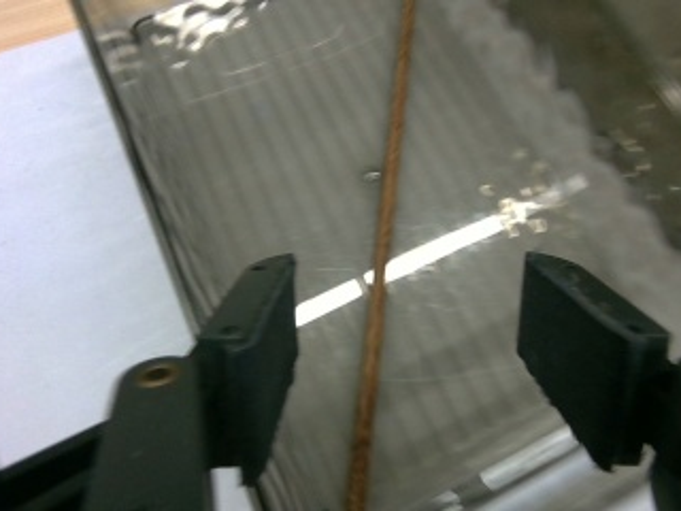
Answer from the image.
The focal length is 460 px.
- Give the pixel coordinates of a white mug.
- White mug not visible
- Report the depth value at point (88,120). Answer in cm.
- 22.5 centimetres
